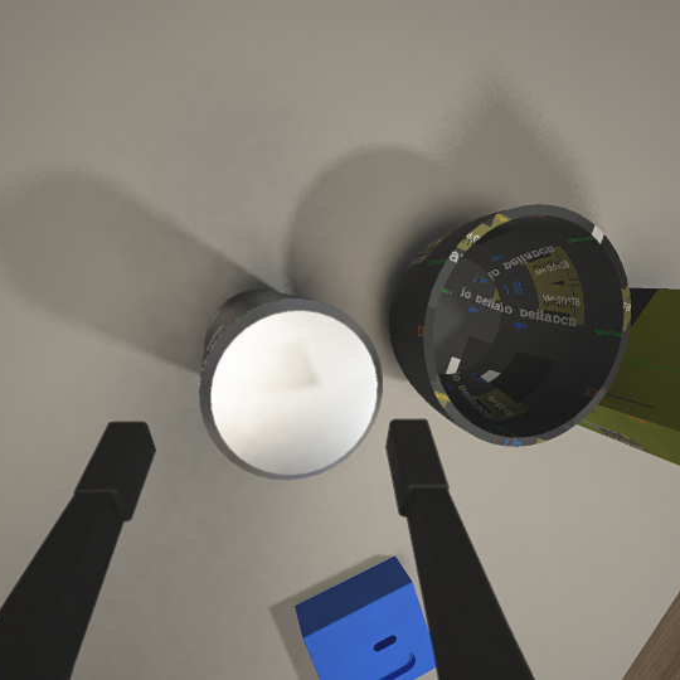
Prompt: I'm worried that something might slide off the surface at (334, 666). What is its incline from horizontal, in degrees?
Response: 0

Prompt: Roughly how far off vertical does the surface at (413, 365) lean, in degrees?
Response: 3

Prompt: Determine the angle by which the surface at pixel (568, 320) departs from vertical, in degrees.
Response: 9

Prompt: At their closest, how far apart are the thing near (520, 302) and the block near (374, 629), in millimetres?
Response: 121

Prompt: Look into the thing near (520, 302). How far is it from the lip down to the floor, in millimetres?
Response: 78

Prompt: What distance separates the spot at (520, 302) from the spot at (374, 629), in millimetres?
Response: 242

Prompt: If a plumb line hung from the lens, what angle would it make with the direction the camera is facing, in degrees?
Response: 19

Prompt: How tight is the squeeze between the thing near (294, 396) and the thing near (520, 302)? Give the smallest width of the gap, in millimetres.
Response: 37

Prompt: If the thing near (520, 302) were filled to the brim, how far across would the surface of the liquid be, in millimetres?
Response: 115

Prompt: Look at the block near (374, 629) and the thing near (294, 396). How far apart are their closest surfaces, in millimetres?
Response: 153

